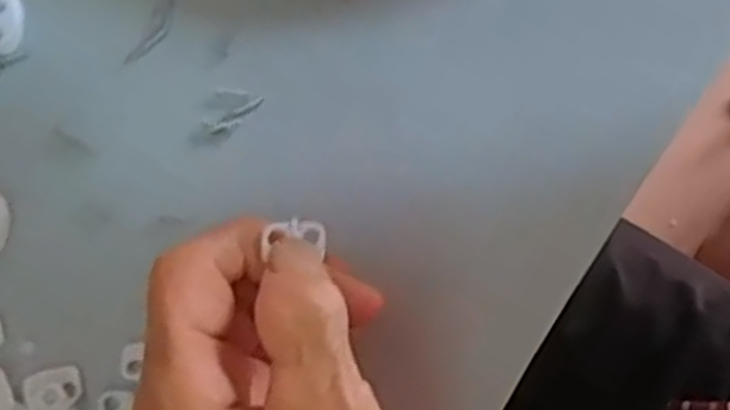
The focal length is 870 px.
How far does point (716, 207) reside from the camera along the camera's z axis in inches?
38.74

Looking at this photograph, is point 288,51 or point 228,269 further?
point 288,51

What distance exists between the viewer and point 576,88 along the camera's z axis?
0.304 metres

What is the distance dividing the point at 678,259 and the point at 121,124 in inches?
10.94

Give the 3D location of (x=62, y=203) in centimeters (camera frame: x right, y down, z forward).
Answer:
(-10.1, 0.0, 29.2)

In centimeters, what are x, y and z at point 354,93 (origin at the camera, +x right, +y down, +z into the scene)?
(-0.3, -3.8, 30.0)

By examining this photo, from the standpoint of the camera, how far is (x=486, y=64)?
303 millimetres

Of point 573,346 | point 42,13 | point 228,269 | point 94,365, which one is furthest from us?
point 573,346

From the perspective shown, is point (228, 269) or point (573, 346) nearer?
point (228, 269)

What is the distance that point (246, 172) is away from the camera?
0.962ft

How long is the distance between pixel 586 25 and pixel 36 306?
208 mm

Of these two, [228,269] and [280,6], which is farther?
[280,6]

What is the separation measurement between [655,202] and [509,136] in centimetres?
75.3

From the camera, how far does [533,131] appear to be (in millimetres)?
305

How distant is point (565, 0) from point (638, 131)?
0.172 feet

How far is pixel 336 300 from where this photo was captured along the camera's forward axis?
0.219 meters

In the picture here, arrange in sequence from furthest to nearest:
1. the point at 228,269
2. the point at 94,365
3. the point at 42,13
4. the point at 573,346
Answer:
the point at 573,346 > the point at 42,13 > the point at 94,365 > the point at 228,269

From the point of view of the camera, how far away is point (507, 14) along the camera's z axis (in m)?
0.301

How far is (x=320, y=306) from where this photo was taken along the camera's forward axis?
0.698ft

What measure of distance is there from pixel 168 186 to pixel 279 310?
9.8 cm

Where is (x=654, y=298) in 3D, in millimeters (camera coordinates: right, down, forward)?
(137, 44, 404)

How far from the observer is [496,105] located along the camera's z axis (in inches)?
11.99

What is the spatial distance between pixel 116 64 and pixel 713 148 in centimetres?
85.1
